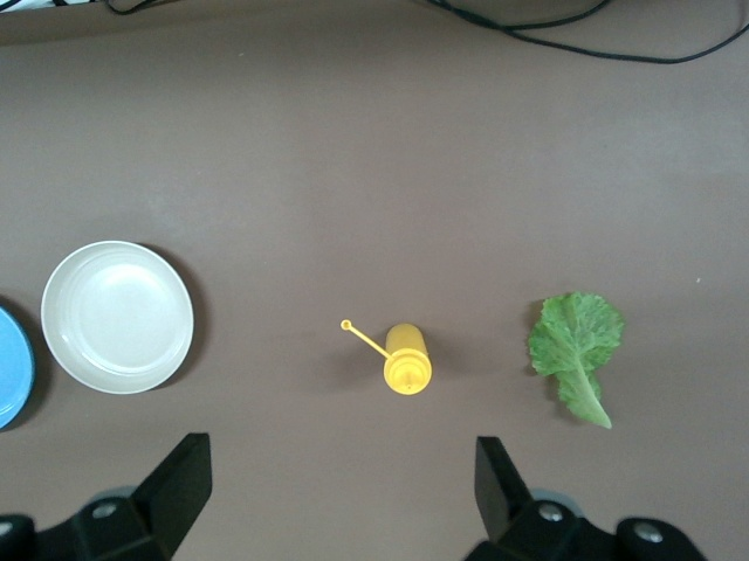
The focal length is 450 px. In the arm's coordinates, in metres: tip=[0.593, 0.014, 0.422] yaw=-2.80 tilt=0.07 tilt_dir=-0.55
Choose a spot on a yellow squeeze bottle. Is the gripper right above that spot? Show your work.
Yellow squeeze bottle: pixel (406, 365)
Spot straight below the gripper: (381, 308)
Offset right in the picture ≈ 0.028 m
Offset up in the picture ≈ -0.039 m
Picture right, in the arm's axes = (cos(yaw), sin(yaw)) = (cos(-2.80), sin(-2.80)) = (-0.942, -0.335)
Picture up, in the arm's axes = (-sin(yaw), cos(yaw)) = (0.335, -0.942)
Move = offset right × picture right + offset up × picture up = 0.028 × (-0.942, -0.335) + (-0.039) × (0.335, -0.942) = (-0.039, 0.027) m
New position = tip + move = (0.593, 0.014) + (-0.039, 0.027) = (0.554, 0.041) m
Distance to move = √((-0.039)² + 0.027²) = 0.047 m
Lined up (within 0.02 m)? 0.047 ≥ 0.02, so no
